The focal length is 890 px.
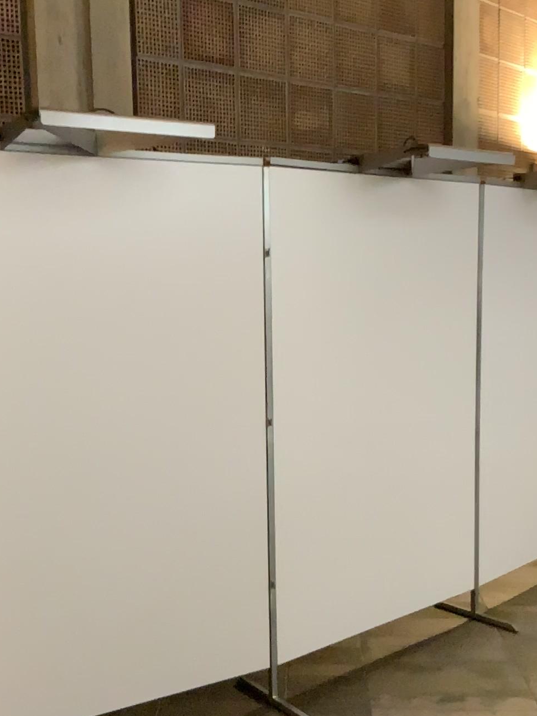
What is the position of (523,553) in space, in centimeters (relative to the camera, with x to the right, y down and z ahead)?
(124, 95, 433)

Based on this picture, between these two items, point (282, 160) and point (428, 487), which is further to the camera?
point (428, 487)

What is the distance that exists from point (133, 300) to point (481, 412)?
6.05 ft

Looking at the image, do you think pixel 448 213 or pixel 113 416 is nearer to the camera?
pixel 113 416

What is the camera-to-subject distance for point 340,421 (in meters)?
3.39

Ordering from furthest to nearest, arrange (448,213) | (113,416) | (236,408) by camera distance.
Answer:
1. (448,213)
2. (236,408)
3. (113,416)

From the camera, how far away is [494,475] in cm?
409

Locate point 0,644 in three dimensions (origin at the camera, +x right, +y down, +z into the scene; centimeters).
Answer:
(-82, 88, 269)

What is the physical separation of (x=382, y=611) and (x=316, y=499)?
0.65 metres

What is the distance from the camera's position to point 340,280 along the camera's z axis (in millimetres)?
3337

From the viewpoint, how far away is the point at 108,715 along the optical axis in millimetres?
3039

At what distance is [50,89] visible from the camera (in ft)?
9.52

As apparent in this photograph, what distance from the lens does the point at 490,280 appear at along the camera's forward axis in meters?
3.97

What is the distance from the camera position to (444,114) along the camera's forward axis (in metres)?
4.16

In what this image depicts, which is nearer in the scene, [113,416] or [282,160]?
[113,416]

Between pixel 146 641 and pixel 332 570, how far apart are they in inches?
32.1

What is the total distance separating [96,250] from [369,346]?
3.94 feet

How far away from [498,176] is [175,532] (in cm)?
214

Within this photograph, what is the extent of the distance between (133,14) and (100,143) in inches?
22.6

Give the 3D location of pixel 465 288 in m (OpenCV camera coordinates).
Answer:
(0.85, -0.30, 3.87)

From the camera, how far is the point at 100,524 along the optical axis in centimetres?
284

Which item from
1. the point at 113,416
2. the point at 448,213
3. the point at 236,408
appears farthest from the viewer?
the point at 448,213

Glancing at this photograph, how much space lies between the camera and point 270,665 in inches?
128
